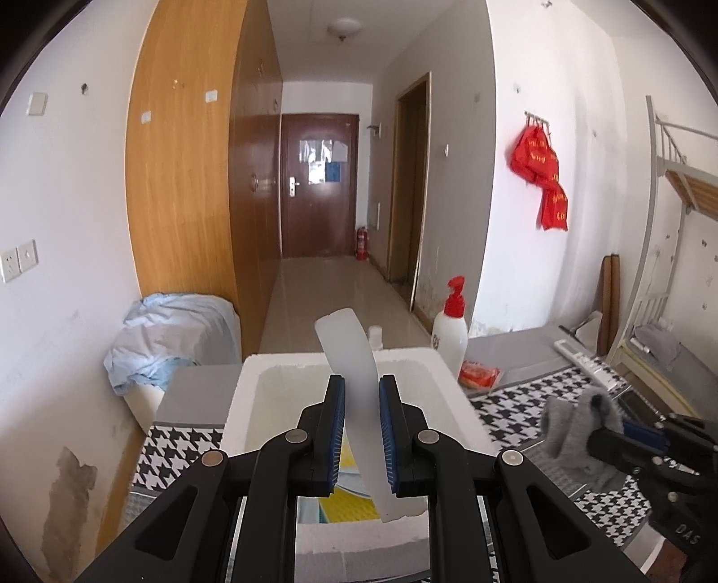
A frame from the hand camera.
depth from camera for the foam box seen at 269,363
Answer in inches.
9.1 inches

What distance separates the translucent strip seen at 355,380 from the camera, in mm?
123 millimetres

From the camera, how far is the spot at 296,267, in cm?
344.1 centimetres

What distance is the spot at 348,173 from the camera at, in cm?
342.5 centimetres

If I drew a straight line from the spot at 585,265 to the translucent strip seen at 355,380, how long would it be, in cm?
227.2 centimetres

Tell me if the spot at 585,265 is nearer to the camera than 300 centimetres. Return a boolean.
True

